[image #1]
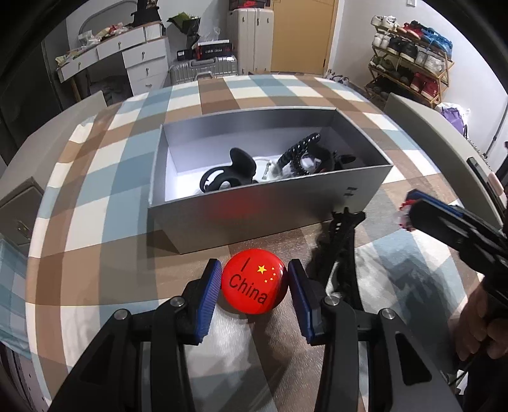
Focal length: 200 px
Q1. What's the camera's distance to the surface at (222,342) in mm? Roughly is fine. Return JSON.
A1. {"result_mm": 114}

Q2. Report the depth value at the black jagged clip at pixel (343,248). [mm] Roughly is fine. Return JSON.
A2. {"result_mm": 147}

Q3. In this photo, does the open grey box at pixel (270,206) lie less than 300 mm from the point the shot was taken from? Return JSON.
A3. {"result": true}

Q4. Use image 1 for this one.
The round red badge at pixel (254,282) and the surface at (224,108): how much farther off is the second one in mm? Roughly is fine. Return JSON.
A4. {"result_mm": 176}

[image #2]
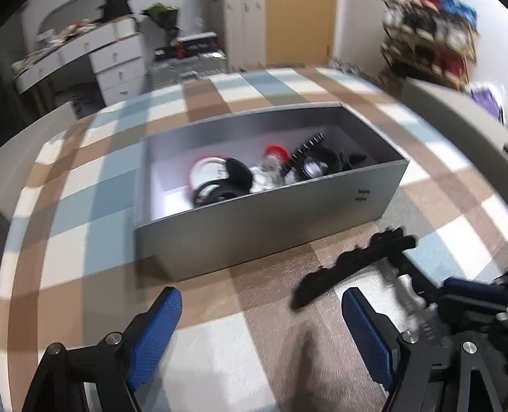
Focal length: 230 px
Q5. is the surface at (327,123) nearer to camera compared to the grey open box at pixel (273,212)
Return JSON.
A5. {"result": false}

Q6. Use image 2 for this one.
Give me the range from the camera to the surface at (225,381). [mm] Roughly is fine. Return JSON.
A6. {"result_mm": 108}

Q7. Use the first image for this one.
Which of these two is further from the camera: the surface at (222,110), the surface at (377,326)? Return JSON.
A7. {"result": "surface at (222,110)"}

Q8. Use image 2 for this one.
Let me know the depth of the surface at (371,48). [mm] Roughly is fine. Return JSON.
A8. {"result_mm": 1539}

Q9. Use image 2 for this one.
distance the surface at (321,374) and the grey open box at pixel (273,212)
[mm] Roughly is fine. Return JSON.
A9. {"result_mm": 102}

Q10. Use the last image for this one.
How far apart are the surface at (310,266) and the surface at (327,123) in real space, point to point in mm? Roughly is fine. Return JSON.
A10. {"result_mm": 140}

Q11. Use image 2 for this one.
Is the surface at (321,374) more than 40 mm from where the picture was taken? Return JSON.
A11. {"result": true}

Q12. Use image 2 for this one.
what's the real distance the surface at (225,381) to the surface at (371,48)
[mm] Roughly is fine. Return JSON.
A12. {"result_mm": 2350}

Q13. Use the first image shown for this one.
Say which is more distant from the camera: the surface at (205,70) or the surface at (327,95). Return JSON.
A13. {"result": "surface at (205,70)"}

